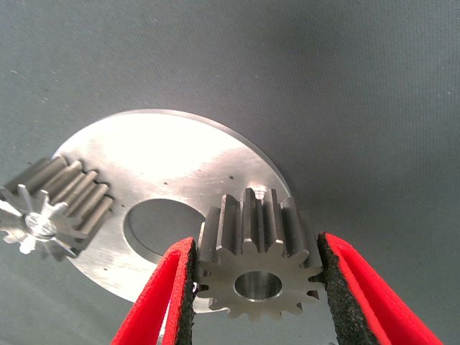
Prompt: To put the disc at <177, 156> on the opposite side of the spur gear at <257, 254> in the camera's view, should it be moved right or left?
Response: right

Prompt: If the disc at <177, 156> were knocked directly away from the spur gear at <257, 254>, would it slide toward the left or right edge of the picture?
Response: left

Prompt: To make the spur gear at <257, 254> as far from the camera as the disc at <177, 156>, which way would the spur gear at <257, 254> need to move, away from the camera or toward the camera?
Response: away from the camera

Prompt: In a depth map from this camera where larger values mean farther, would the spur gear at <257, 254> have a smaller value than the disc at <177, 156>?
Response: yes

